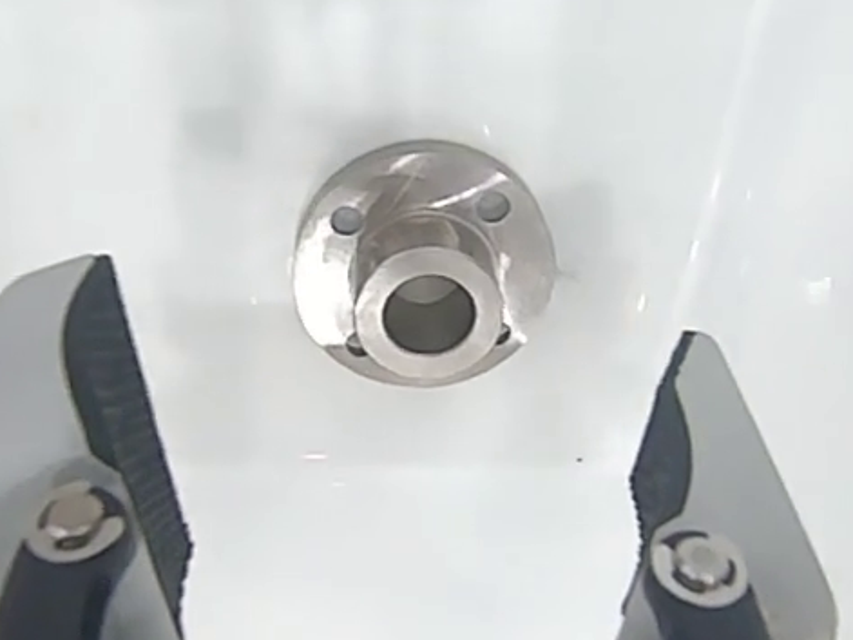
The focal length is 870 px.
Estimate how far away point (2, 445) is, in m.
0.100
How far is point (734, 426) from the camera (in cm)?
10.8
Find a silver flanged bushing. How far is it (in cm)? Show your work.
Position in the image: (422, 265)
Endpoints: (292, 263), (553, 263)
Size in the image = 553 - 292 = 261 px
Physical size: about 5.5 cm
Distance = focal length * physical size / size in the image = 870 * 5.5 / 261 = 18.3 cm
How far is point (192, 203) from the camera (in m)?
0.183
